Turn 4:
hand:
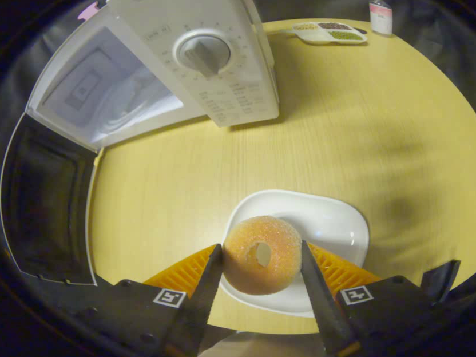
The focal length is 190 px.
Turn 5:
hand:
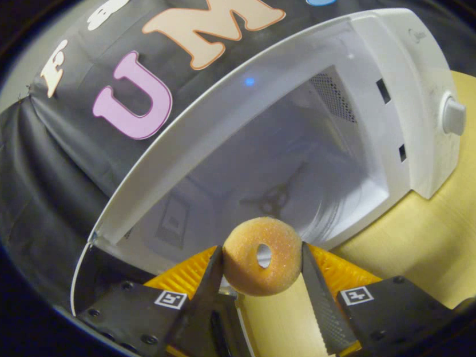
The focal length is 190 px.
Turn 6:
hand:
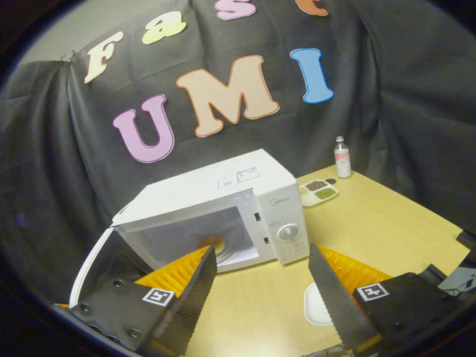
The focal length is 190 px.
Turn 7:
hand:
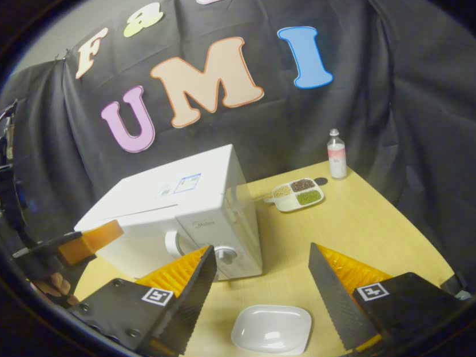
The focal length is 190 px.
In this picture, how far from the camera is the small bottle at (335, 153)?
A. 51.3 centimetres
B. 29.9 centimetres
A

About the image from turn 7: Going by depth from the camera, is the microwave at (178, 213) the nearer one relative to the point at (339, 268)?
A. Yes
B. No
B

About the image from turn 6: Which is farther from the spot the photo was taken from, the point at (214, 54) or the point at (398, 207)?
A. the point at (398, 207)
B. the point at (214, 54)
B

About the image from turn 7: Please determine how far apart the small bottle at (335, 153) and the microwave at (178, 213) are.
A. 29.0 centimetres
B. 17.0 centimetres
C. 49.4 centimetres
C

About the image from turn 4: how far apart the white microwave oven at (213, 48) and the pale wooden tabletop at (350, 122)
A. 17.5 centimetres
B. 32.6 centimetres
A

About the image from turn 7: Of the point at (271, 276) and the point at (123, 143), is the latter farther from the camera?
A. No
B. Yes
B

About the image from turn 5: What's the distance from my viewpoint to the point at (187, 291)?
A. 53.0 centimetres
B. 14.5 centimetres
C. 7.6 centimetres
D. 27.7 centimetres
C

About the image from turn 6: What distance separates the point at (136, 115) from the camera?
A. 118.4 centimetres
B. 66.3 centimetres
B

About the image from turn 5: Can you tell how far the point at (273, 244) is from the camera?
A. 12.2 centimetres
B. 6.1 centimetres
A

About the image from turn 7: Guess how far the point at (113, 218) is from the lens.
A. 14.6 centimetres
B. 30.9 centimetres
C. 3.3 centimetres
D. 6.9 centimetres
B

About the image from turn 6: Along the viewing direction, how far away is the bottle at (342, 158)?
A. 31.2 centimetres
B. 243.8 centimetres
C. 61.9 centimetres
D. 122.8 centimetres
C

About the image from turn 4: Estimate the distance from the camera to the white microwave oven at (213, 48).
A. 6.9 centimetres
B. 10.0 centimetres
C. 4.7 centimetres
B

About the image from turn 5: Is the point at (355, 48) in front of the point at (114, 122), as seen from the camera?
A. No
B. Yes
B

